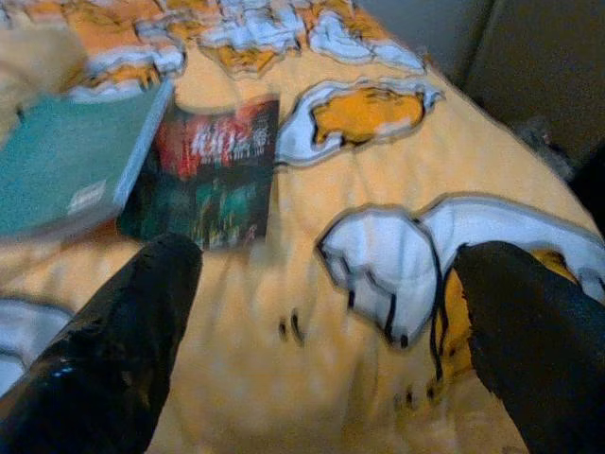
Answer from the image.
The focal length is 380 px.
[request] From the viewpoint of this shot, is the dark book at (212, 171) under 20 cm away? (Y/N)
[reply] N
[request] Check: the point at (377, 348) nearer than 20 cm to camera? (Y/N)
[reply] N
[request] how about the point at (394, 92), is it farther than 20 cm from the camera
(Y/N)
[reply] Y
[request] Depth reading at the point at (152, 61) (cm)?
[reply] 49.1 cm
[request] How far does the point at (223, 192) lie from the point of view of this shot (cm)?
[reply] 30.2 cm
